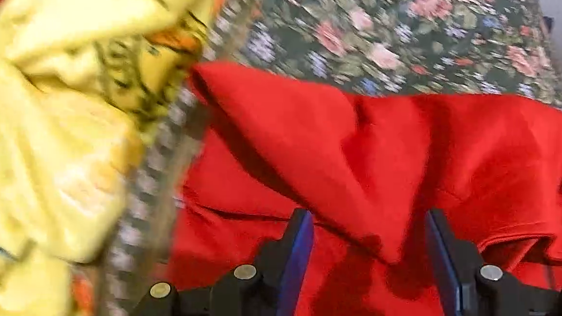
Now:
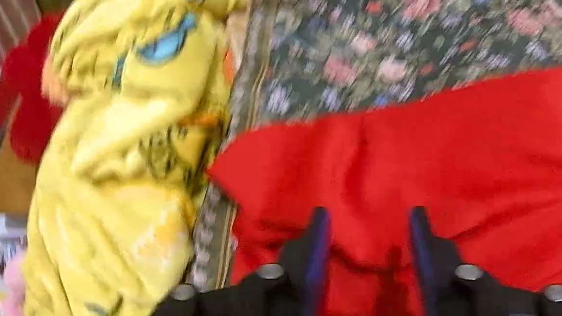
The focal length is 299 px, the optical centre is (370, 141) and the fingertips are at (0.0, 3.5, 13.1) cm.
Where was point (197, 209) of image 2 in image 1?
[145, 147]
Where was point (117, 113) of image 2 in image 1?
out of view
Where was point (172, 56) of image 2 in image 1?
out of view
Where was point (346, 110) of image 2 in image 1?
[332, 80]
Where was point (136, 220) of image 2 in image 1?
[69, 144]
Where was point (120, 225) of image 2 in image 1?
[49, 146]
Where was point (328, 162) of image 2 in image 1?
[320, 127]
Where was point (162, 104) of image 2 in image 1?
[141, 5]
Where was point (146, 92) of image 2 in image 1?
out of view
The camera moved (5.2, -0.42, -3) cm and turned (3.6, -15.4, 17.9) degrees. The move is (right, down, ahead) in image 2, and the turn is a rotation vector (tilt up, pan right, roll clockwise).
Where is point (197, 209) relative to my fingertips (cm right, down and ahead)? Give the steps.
Match in image 1: (145, 147)
Lens distortion: too large to triangulate
Depth by eye ~ 22.0 cm
Right of the camera ~ -14.8 cm
Down from the camera ~ 5.8 cm
From the fingertips = (right, down, depth) - fingertips = (-14.8, 5.8, 22.0) - (0.0, 3.5, 13.1) = (-14.8, 2.3, 8.9) cm
Would the fingertips close on that exact spot? no
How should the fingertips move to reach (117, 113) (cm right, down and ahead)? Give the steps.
Match in image 1: out of view, so can't triangulate
Depth by eye ~ 19.6 cm
Right of the camera ~ -22.9 cm
Down from the camera ~ -2.5 cm
From the fingertips = (right, down, depth) - fingertips = (-22.9, -2.5, 19.6) - (0.0, 3.5, 13.1) = (-22.9, -6.0, 6.5) cm
Would the fingertips close on that exact spot? no
